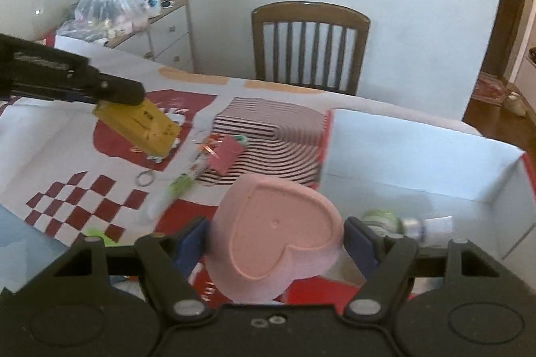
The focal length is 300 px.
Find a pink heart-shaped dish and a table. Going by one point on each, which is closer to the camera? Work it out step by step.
Pink heart-shaped dish: at (277, 236), depth: about 11.8 cm
Table: at (65, 156), depth: about 43.7 cm
Depths: 11.8 < 43.7
Closer to the camera: pink heart-shaped dish
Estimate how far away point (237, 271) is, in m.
0.107
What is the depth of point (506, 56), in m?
2.178
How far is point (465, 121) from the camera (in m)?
1.840
